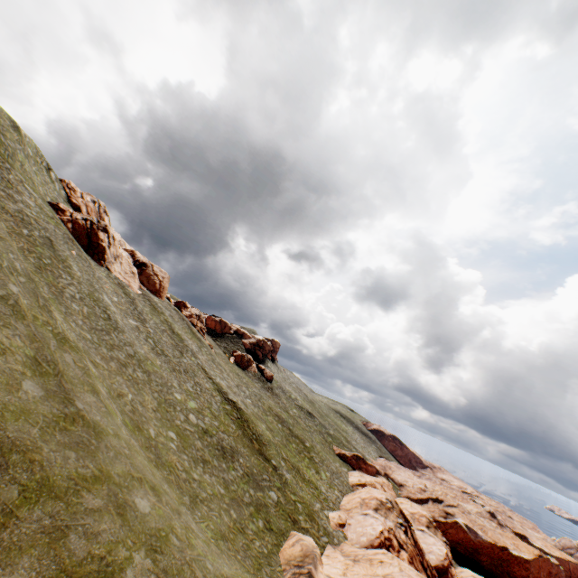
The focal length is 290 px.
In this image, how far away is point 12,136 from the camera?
1769 inches

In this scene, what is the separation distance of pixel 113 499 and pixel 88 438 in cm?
331

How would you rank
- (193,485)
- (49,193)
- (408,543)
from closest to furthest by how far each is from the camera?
(193,485)
(408,543)
(49,193)

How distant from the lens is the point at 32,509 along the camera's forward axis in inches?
407

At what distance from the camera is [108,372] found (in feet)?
85.6

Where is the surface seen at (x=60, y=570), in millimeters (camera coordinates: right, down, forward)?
(-7552, 9316, 9570)

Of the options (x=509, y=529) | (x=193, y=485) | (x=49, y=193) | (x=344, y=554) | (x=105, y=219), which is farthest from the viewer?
(x=509, y=529)

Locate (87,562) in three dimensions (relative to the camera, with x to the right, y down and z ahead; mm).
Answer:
(-7219, 9771, 10336)

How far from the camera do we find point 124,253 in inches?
2153

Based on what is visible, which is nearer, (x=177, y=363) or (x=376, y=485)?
(x=177, y=363)

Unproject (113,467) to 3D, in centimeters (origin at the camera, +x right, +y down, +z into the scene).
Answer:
(-894, 908, 1471)

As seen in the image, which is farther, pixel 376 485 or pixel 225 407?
pixel 376 485

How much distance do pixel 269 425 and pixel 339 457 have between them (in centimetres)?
2509

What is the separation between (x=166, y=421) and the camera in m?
29.1

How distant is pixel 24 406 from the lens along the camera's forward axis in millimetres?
12812

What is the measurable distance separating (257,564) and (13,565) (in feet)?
68.0

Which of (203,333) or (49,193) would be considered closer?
(49,193)

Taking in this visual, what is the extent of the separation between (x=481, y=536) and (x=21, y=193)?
102 meters

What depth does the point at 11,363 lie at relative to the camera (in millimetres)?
13594

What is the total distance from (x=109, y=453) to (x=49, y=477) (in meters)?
3.95

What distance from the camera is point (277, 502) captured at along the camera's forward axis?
33.5 m

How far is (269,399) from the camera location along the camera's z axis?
6750 centimetres

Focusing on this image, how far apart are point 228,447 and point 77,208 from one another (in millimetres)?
58782
